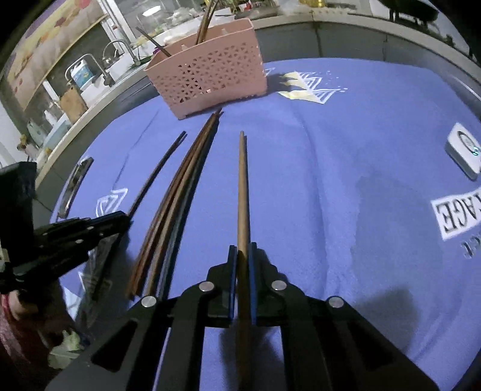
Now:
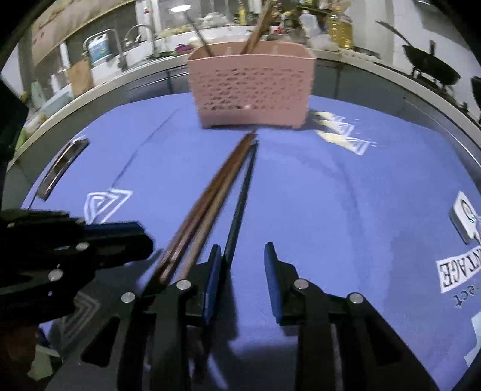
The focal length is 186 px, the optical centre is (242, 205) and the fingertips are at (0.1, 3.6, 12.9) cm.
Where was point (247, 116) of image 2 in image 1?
[212, 98]
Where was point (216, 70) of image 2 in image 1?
[172, 69]
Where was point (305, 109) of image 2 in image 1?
[263, 76]
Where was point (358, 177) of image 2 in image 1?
[320, 126]
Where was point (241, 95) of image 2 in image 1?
[200, 82]
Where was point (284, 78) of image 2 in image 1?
[230, 55]
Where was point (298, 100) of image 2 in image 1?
[251, 70]
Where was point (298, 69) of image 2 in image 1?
[239, 43]
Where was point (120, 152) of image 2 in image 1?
[116, 160]
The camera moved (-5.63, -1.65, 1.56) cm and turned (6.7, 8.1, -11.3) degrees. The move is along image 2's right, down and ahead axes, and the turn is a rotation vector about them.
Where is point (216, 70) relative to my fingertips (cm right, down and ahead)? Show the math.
Match in image 1: (172, 69)
Lens distortion: too large to triangulate
Depth by eye ≈ 18.0 cm
Right of the camera ≈ -3.2 cm
Down from the camera ≈ -16.5 cm
Offset = (right, down, depth) - fingertips = (-3.2, -16.5, 18.0) - (0.1, 3.6, 12.9) = (-3.3, -20.1, 5.1) cm
Between the fingers? no
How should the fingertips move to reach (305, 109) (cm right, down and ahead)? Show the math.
Match in image 1: (263, 76)
Lens distortion: large, but it has little effect on this depth
With the camera's turn undone = (263, 76) rotated by (-6.7, -8.1, 11.3) degrees = (257, 111)
Parallax in x = 257 - 305 = -48 px
Pixels from centre = 257 - 242 = 15 px
Depth = (focal length * move right - pixels from centre * move ahead) / parallax = (186 * (-5.63) - 15 * 1.56) / (-48) = (-1047.18 - 23.4) / (-48) = -1070.58 / (-48) = 22.3 cm
Right of the camera ≈ 8.8 cm
Down from the camera ≈ -13.4 cm
Offset = (right, down, depth) - fingertips = (8.8, -13.4, 22.3) - (0.1, 3.6, 12.9) = (8.7, -17.0, 9.4) cm
Between the fingers? no
